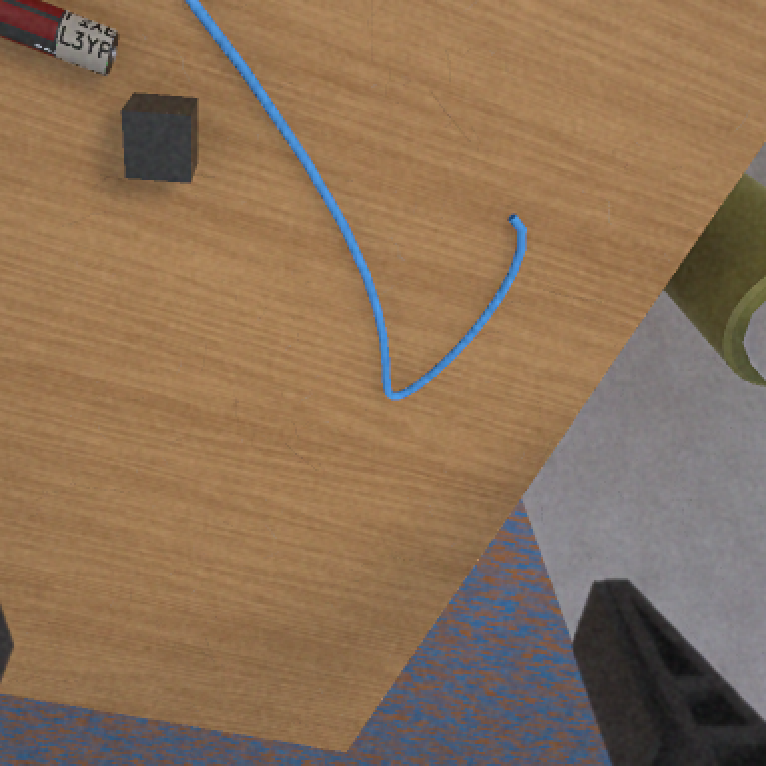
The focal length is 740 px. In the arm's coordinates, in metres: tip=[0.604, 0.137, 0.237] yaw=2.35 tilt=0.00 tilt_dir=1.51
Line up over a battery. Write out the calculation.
Battery: pixel (42, 30)
Where the gripper would land: (297, 71)
Offset right in the image ≈ -0.113 m
Offset up in the image ≈ 0.021 m
Image right, in the arm's axes = (cos(yaw), sin(yaw)) = (cos(2.35), sin(2.35)) = (-0.703, 0.711)
Image up, in the arm's axes = (-sin(yaw), cos(yaw)) = (-0.711, -0.703)
Move = offset right × image right + offset up × image up = -0.113 × (-0.703, 0.711) + 0.021 × (-0.711, -0.703) = (0.065, -0.095) m
Goal = tip + move = (0.604, 0.137) + (0.065, -0.095) = (0.669, 0.042) m
Distance to move = √(0.065² + (-0.095)²) = 0.115 m
Lined up to begin with (within 0.02 m)? 0.115 ≥ 0.02, so no
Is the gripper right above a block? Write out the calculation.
Block: pixel (160, 136)
Where the gripper would land: (297, 71)
Offset right in the image ≈ -0.064 m
Offset up in the image ≈ -0.022 m
Image right, in the arm's axes = (cos(yaw), sin(yaw)) = (cos(2.35), sin(2.35)) = (-0.703, 0.711)
Image up, in the arm's axes = (-sin(yaw), cos(yaw)) = (-0.711, -0.703)
Move = offset right × image right + offset up × image up = -0.064 × (-0.703, 0.711) + (-0.022) × (-0.711, -0.703) = (0.061, -0.030) m
Goal = tip + move = (0.604, 0.137) + (0.061, -0.030) = (0.665, 0.107) m
Distance to move = √(0.061² + (-0.030)²) = 0.068 m
Lined up (within 0.02 m)? 0.068 ≥ 0.02, so no
